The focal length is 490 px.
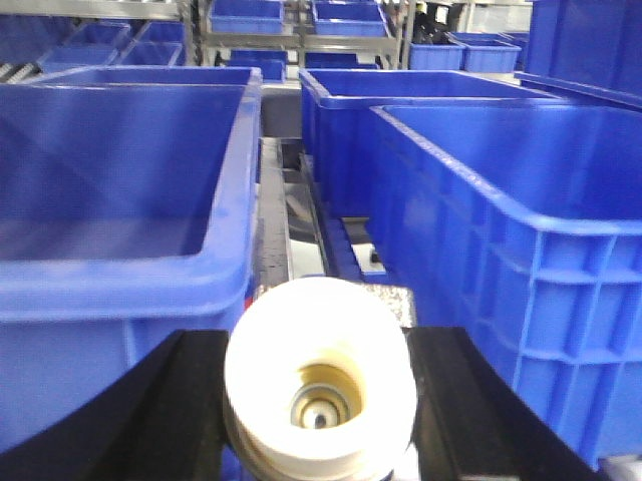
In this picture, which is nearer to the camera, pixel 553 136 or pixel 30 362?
pixel 30 362

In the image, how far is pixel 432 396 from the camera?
85 millimetres

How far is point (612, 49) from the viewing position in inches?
33.51

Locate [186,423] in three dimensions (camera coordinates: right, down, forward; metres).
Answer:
(-0.020, 0.033, 0.081)

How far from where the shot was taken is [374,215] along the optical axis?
2.083 feet

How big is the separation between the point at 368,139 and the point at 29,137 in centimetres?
40.9

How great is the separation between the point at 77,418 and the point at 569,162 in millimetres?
716

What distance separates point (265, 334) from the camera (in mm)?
98

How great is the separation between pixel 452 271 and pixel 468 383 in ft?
0.93

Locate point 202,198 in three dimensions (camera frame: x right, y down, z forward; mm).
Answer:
(-138, -25, 631)

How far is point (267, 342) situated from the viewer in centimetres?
9.7

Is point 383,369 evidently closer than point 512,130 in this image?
Yes

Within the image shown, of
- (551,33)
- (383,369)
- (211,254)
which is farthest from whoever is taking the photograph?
(551,33)

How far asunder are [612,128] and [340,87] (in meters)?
0.48

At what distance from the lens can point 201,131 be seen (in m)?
0.60

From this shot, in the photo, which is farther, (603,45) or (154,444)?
(603,45)

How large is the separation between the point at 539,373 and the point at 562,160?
1.552ft

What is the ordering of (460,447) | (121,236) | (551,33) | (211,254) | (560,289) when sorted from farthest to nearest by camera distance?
(551,33)
(121,236)
(560,289)
(211,254)
(460,447)

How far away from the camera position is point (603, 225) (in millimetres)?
243

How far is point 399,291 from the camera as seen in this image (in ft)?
0.45

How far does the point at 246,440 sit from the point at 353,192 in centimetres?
59.6

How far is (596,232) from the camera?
9.43 inches

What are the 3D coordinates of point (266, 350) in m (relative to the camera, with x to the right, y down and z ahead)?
(-0.009, 0.026, 0.097)
